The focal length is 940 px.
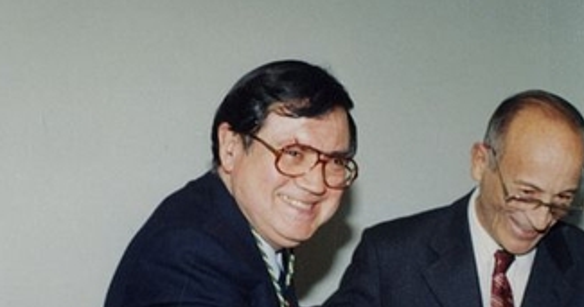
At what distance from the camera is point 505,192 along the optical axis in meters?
2.00

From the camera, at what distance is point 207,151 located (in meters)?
2.43

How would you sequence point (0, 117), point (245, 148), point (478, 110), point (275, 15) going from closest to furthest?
1. point (245, 148)
2. point (0, 117)
3. point (275, 15)
4. point (478, 110)

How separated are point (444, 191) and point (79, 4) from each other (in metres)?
1.32

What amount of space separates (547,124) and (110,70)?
1.01 m

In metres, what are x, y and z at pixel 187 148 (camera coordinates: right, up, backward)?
(-0.26, 0.01, -2.39)

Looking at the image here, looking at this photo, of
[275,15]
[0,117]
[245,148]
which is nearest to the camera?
[245,148]

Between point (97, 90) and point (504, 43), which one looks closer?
point (97, 90)

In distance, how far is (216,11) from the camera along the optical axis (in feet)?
7.91

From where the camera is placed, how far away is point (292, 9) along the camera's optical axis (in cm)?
255

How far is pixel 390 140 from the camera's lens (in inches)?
110

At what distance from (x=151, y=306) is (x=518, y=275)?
3.19ft

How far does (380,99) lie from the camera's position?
277cm

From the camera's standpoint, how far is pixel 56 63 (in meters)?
2.17

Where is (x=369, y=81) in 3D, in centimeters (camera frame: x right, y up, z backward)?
(23, 21, -274)

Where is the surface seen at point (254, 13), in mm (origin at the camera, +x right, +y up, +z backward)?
(-99, 369, -2479)

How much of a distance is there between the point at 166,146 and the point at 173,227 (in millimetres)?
844

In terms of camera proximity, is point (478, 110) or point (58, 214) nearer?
point (58, 214)

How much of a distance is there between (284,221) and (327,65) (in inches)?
39.8

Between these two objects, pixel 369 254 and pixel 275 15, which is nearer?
pixel 369 254

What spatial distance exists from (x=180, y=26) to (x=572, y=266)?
43.4 inches

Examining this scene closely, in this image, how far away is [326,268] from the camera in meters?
2.70

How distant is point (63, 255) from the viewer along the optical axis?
2.21 m
